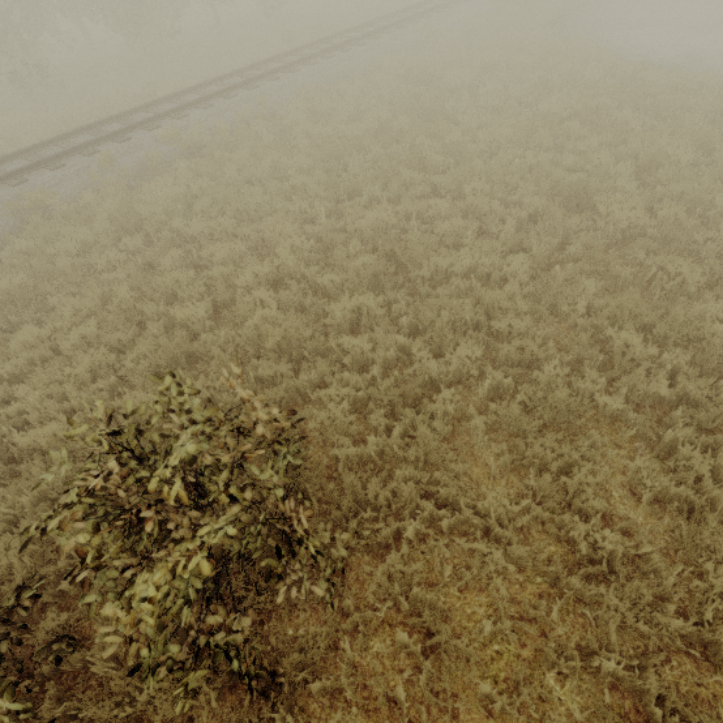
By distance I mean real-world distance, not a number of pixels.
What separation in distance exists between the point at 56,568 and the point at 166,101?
15496mm

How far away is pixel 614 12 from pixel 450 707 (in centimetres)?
2793

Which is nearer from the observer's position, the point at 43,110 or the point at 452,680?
the point at 452,680

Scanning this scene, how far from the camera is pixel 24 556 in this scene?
4.46 metres

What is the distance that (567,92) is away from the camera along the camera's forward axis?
485 inches

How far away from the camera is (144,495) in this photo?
3.31 metres

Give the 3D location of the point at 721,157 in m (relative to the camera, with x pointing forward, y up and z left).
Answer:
(8.57, 4.32, -7.63)

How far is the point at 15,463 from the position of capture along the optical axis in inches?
227

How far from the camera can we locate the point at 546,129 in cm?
1077

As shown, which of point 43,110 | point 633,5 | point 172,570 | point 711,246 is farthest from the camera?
point 633,5

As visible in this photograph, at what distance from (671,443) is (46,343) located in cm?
907

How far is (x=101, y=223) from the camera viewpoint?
9649 mm

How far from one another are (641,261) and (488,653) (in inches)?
262

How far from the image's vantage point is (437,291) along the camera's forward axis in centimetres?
690

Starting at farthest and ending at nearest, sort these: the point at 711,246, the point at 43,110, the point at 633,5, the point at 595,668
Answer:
the point at 633,5
the point at 43,110
the point at 711,246
the point at 595,668

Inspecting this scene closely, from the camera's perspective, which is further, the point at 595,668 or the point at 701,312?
the point at 701,312

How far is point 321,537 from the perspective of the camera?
11.5ft

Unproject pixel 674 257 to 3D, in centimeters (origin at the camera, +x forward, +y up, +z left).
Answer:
(621, 159, -482)

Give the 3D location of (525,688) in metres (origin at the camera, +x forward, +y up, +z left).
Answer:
(3.26, -2.67, -1.35)

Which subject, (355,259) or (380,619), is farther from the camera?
(355,259)

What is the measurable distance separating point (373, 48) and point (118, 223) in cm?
1379

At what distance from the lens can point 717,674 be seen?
129 inches

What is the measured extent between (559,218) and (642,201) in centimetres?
193
